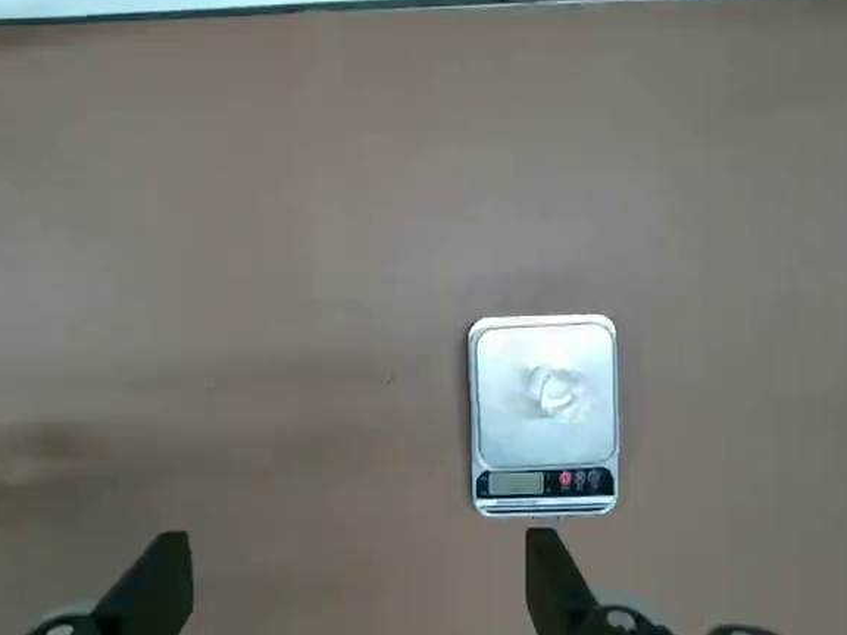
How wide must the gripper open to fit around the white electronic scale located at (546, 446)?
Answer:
14.5 centimetres
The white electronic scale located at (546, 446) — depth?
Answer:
56.2 centimetres
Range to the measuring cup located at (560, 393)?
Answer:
55.5 centimetres
